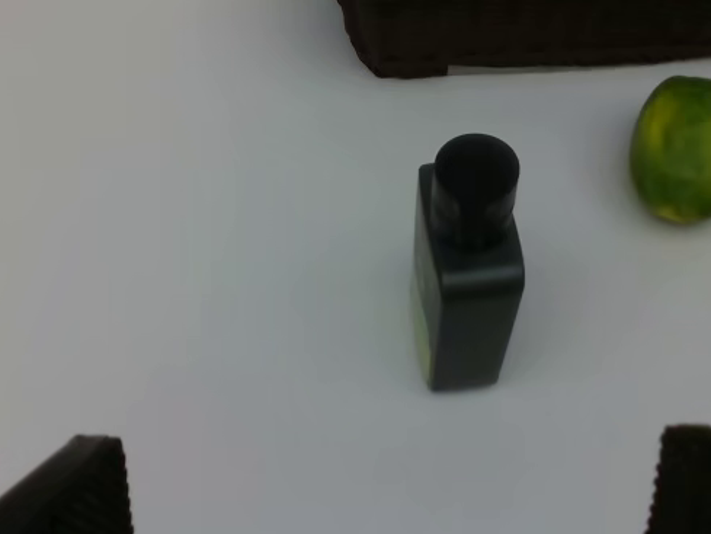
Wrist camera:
Measured from the camera, point (608,191) is 19.1 inches away.
The nearer to the camera, of point (636,83) and point (473,178), is point (473,178).
In this image, the depth of point (647,258) is roughly 18.1 inches.
Relative to the camera, point (557,144) sits at a depth of 19.8 inches.
In camera coordinates, point (256,425) has a depth of 16.4 inches.
The segment joining point (636,83) and point (256,425) has a length of 12.0 inches.
The depth of point (483,514) is 15.4 inches.
